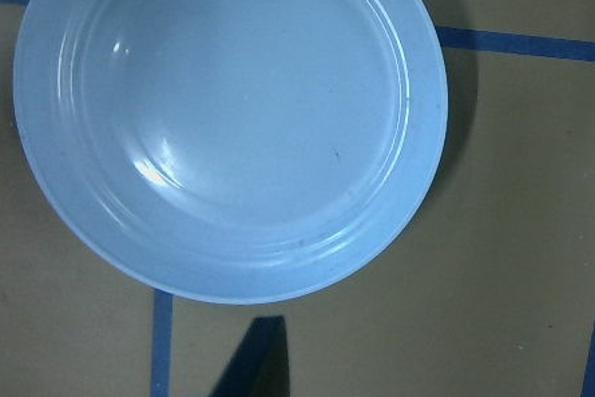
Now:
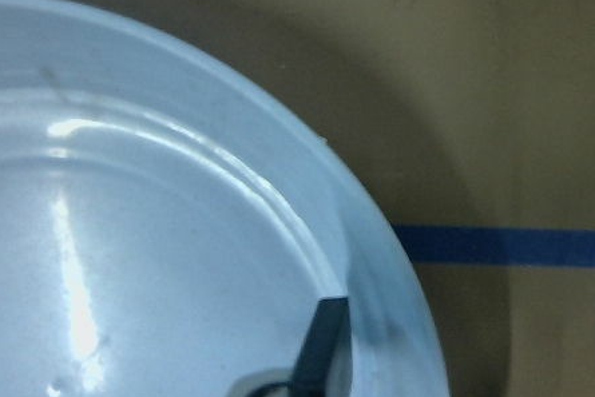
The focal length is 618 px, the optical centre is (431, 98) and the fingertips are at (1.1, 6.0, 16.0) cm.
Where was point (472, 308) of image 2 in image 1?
[459, 70]
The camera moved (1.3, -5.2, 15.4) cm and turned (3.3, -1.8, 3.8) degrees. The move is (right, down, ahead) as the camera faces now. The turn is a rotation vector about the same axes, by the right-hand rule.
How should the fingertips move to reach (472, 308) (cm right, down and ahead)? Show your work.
In image 1: (459, 70)
Lens distortion: small
Without the rotation = (459, 70) rotated by (-3.3, 1.8, -3.8) degrees = (478, 103)
Parallax in y = 103 - 308 = -205 px
Pixels from centre = 103 - 98 = 5 px
Depth = (focal length * move down - pixels from centre * move ahead) / parallax = (618 * (-5.2) - 5 * 15.4) / (-205) = (-3213.6 - 77) / (-205) = -3290.6 / (-205) = 16.1 cm
Right of the camera = (x - centre x) * depth / focal length = (472 - 431) * 16.1 / 618 = 1.1 cm
Down from the camera = (y - centre y) * depth / focal length = (308 - 98) * 16.1 / 618 = 5.5 cm
From the fingertips = (right, down, depth) - fingertips = (1.1, 5.5, 16.1) - (1.1, 6.0, 16.0) = (0.0, -0.5, 0.1) cm
Is that point where the fingertips would close? yes
